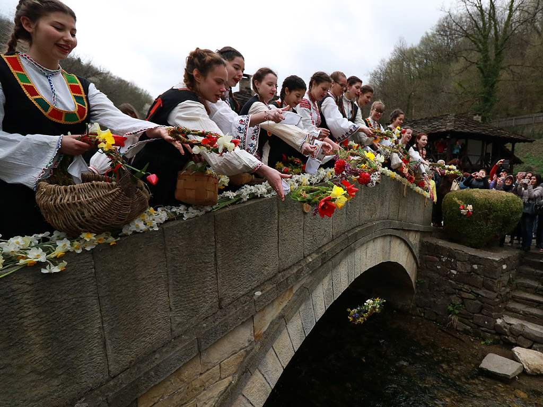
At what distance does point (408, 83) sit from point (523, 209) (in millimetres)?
22048

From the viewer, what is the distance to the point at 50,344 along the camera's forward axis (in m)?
1.42

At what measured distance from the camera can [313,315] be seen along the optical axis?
353 cm

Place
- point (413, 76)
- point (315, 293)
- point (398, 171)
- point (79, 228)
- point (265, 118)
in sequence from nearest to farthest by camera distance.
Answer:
point (79, 228) → point (265, 118) → point (315, 293) → point (398, 171) → point (413, 76)

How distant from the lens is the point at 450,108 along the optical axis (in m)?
23.1

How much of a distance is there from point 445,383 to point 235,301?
5535 millimetres

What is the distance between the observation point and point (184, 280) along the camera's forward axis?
201 centimetres

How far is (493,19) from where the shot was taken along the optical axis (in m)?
20.4

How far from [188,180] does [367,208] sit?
140 inches

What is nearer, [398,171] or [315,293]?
[315,293]

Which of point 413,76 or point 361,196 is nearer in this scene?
point 361,196

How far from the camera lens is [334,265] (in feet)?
12.8

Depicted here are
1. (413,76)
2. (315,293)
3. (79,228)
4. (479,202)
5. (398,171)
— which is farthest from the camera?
(413,76)

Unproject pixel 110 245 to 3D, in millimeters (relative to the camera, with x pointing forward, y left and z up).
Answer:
(1578, 796, -206)

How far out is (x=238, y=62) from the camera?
2.94 meters

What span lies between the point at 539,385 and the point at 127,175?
7845 mm

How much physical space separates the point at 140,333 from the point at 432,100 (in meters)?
27.8

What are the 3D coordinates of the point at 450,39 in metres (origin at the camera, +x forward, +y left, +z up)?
(23.05, -12.92, 11.85)

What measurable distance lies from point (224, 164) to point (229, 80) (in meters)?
1.39

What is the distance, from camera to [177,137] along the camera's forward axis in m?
1.64

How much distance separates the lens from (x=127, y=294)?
1.71m

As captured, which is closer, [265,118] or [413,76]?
[265,118]

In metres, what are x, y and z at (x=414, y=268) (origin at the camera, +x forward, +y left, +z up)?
(7.79, -3.49, -1.59)
